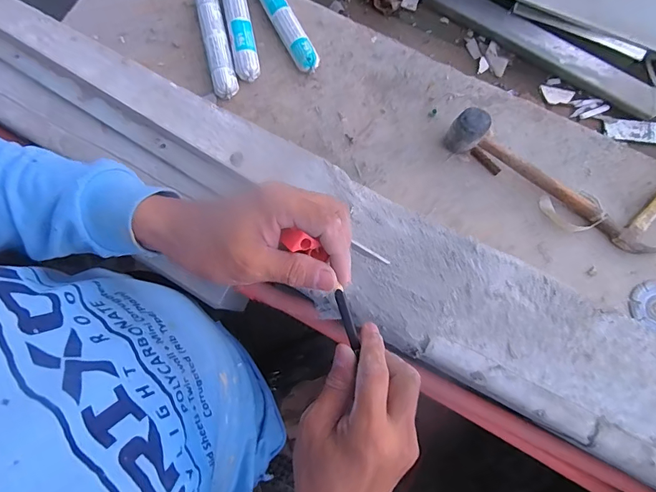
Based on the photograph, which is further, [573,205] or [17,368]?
[573,205]

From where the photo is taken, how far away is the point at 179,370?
311 millimetres

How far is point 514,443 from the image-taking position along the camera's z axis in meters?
0.45

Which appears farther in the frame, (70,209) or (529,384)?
(529,384)

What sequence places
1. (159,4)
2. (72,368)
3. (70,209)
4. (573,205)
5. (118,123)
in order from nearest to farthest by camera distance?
(72,368), (70,209), (118,123), (573,205), (159,4)

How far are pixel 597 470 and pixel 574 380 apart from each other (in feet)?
0.58

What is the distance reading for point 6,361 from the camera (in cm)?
20.8

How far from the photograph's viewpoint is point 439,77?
0.86m

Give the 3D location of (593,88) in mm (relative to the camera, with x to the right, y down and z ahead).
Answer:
(1047, -622, 1556)

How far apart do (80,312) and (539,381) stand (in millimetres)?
376

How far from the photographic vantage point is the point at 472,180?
2.655 feet

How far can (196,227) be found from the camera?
0.25m

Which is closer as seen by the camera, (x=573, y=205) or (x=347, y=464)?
(x=347, y=464)

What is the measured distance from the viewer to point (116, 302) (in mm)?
314

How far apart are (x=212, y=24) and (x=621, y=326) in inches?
36.87

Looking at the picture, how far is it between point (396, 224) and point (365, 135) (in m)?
0.51

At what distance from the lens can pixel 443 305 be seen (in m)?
0.37

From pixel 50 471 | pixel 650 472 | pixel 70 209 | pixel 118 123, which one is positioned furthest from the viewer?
pixel 118 123

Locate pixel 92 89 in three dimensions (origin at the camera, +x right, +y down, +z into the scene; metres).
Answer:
(-0.250, -0.166, 0.422)

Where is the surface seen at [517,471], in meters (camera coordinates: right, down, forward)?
(0.424, 0.504, 0.883)

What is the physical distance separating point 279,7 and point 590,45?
1.34m

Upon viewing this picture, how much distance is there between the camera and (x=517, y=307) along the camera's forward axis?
1.200 ft

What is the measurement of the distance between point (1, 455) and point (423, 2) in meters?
2.05
